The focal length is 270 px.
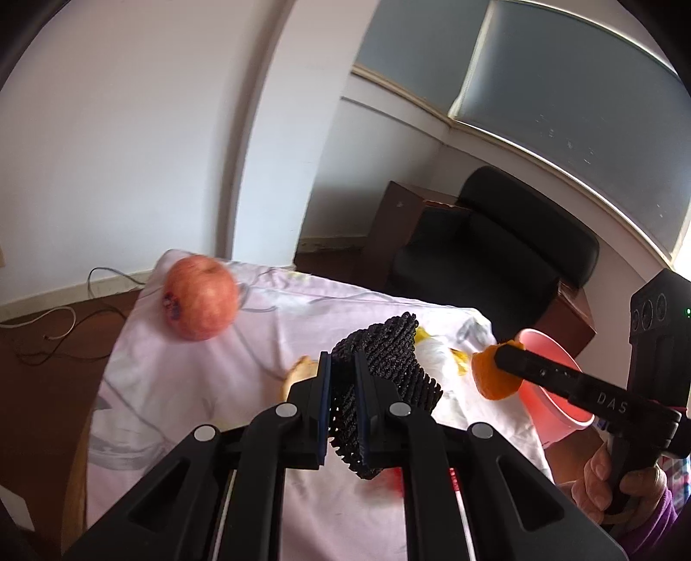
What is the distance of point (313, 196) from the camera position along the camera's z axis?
1.234 meters

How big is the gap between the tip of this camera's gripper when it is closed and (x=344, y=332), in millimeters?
188

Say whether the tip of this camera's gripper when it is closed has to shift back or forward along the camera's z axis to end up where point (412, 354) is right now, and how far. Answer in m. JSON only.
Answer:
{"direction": "forward", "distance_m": 0.034}

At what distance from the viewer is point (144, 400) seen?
0.166 m

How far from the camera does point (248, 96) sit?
64.4 centimetres

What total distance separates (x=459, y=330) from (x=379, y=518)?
1.003 feet

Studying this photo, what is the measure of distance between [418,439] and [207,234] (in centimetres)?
102.9

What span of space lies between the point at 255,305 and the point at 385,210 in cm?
81.3

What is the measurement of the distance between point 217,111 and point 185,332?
77.4 cm

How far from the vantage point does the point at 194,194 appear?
2.524 feet

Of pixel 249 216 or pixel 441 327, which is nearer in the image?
pixel 441 327

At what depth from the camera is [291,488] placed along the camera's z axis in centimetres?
16.0

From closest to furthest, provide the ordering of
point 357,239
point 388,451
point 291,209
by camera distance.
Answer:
point 388,451
point 291,209
point 357,239

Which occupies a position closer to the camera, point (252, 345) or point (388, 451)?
point (388, 451)

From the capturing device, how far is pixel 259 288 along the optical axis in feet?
1.039

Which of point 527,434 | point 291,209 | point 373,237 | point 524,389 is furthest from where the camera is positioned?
point 373,237

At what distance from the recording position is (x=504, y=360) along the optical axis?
0.159m

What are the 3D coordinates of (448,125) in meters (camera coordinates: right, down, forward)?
(0.659, -1.045, 1.328)

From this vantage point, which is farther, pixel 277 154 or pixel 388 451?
pixel 277 154

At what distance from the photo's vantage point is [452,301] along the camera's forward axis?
819 millimetres

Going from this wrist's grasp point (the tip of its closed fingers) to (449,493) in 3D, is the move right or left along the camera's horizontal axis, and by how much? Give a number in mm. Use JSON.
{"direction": "right", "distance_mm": 25}

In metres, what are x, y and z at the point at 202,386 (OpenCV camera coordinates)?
(-0.125, 0.083, 0.202)

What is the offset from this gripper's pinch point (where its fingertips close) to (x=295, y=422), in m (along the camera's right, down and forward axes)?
(-0.015, 0.006, -0.056)

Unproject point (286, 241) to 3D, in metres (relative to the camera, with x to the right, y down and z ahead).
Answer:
(-0.221, -0.202, 1.018)

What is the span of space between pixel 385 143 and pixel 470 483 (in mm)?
1455

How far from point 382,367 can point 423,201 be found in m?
0.845

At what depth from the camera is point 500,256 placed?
1.072 meters
